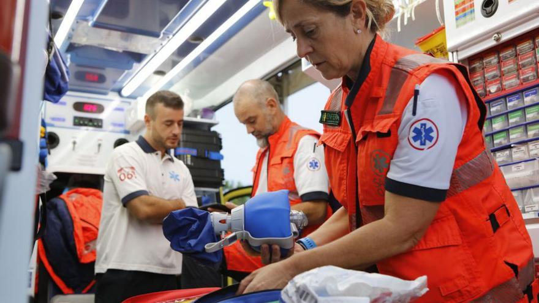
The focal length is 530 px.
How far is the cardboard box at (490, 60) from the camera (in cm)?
218.8
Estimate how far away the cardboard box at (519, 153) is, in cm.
202.7
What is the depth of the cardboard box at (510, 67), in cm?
210.5
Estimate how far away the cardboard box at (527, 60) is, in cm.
203.9
